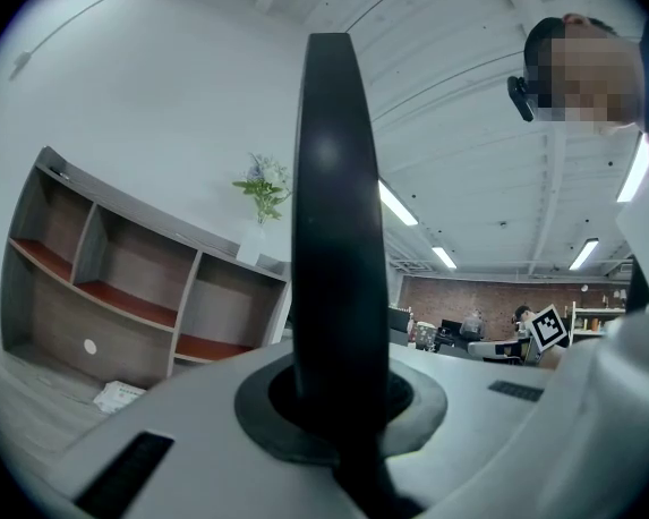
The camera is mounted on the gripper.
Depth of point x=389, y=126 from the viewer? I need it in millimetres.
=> about 1344 mm
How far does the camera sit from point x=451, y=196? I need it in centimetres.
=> about 192.1 cm
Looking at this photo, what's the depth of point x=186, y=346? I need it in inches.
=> about 15.2 in
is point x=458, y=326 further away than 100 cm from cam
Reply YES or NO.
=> YES
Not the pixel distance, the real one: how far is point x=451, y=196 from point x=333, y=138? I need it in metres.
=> about 2.674 m
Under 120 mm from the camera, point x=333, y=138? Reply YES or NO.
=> YES
